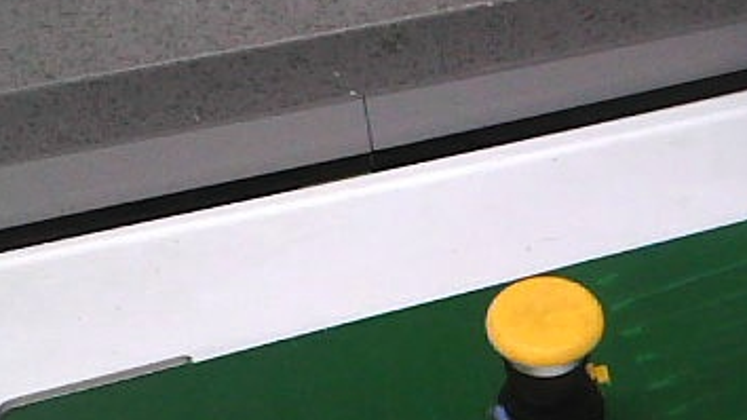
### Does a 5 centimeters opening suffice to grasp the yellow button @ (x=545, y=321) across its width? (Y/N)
Y

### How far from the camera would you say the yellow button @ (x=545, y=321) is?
Maybe 314 millimeters.

